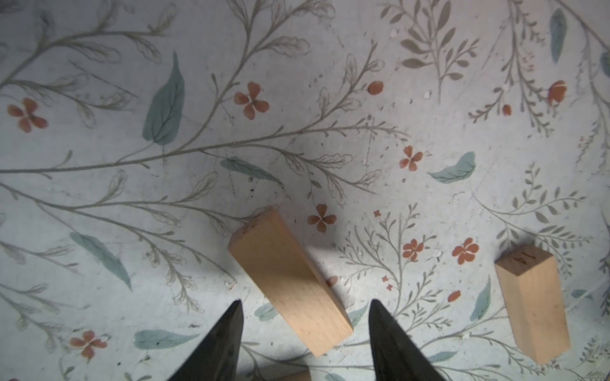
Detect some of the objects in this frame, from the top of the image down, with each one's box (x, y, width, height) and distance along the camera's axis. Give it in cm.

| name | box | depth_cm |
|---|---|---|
| wooden block | [228, 208, 125, 149] | 9.7 |
| wooden block | [496, 245, 74, 119] | 12.4 |

